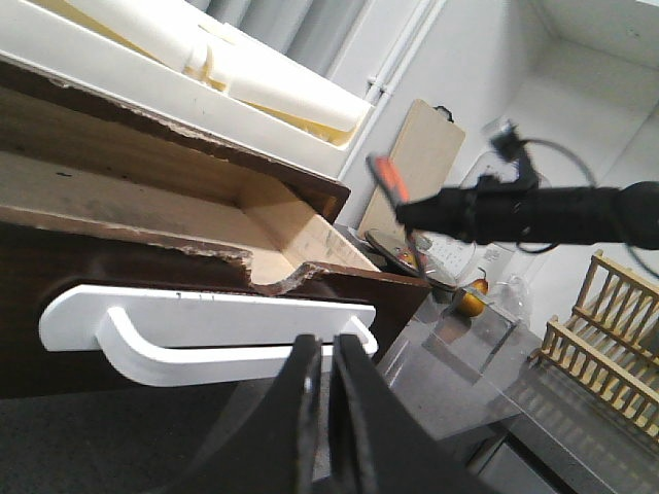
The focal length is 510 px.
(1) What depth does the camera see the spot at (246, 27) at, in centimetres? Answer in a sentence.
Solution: The depth of the spot at (246, 27) is 101.1 cm.
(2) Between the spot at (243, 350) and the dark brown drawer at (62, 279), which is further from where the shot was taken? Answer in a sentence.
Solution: Between the dark brown drawer at (62, 279) and the spot at (243, 350), the one lying at greater depth is the spot at (243, 350).
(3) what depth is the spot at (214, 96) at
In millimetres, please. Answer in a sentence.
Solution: From the viewpoint of this photo, the spot at (214, 96) is 344 mm away.
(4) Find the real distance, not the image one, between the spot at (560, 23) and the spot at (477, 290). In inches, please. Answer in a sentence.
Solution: The straight-line distance between the spot at (560, 23) and the spot at (477, 290) is 33.1 in.
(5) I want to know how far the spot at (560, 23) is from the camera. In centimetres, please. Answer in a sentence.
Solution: The spot at (560, 23) appears at a camera distance of 147.9 cm.
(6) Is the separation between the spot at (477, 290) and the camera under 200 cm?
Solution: Yes
